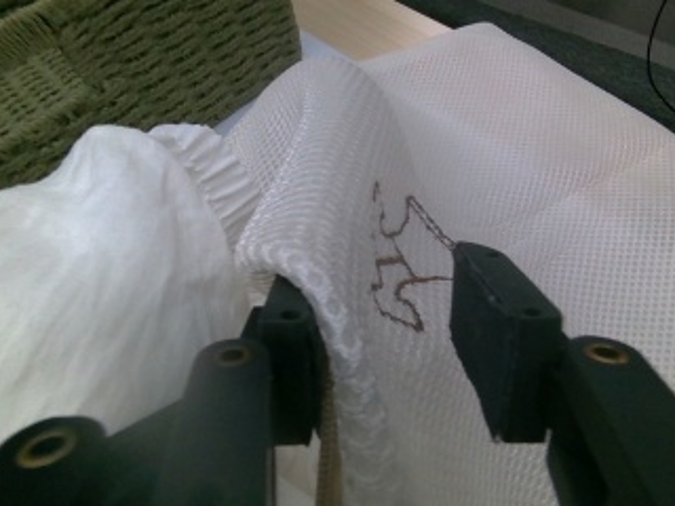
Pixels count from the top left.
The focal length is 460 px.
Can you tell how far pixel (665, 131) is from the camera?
312 millimeters

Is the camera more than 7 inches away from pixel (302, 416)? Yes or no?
No

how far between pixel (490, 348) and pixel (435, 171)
224 millimeters

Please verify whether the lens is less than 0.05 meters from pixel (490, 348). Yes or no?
No

